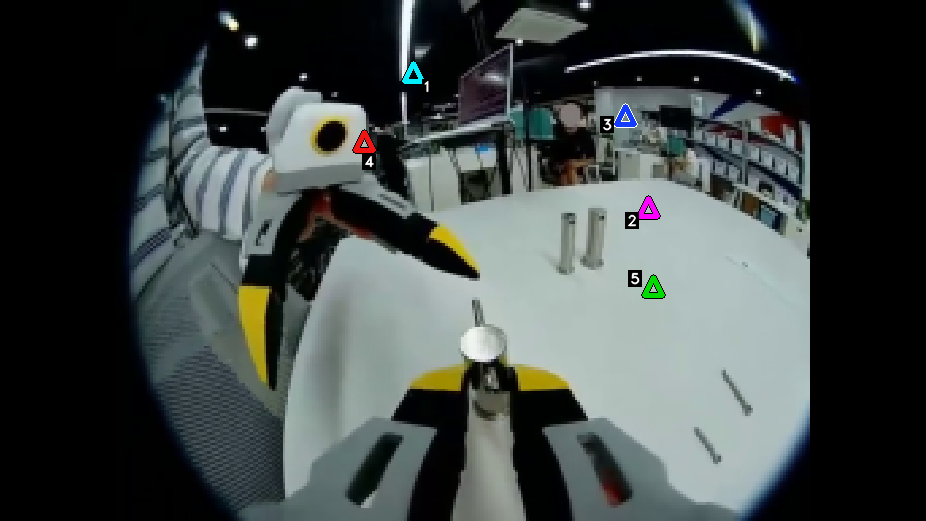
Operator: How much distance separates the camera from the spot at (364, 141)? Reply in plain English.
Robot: The spot at (364, 141) is at a depth of 140 mm.
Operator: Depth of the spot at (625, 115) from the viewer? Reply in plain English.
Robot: The spot at (625, 115) sits 3827 mm from the camera.
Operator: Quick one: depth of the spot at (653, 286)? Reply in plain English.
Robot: Measured from the camera, the spot at (653, 286) is 190 mm away.
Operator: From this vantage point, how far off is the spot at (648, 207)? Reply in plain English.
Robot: The spot at (648, 207) has a depth from the camera of 392 mm.
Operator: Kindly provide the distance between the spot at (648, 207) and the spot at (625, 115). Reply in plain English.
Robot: The Euclidean distance from the spot at (648, 207) to the spot at (625, 115) measures 5902 mm.
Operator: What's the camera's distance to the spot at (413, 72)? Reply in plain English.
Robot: Along the camera's viewing axis, the spot at (413, 72) is 3260 mm out.
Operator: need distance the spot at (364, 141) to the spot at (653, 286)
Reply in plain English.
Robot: As the crow flies, the spot at (364, 141) to the spot at (653, 286) is 298 mm.
